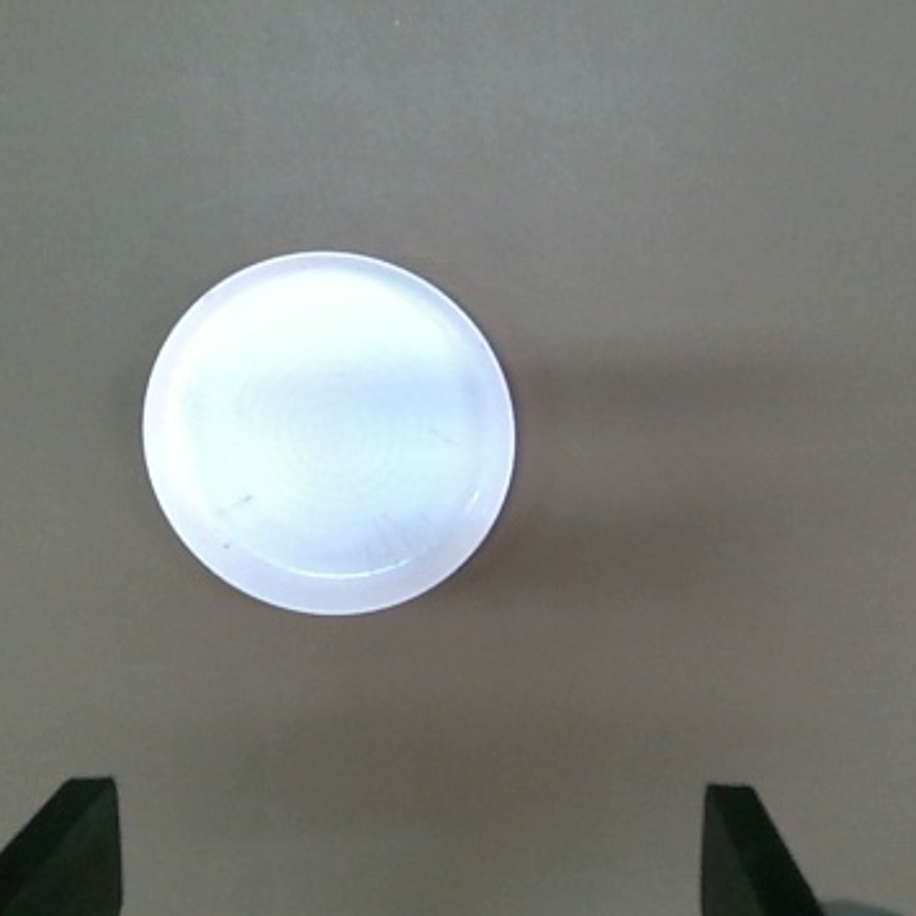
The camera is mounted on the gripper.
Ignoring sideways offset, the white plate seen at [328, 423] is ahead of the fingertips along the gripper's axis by 0.35 metres.
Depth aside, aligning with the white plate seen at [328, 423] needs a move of 0.07 metres to the left and 0.03 metres up.
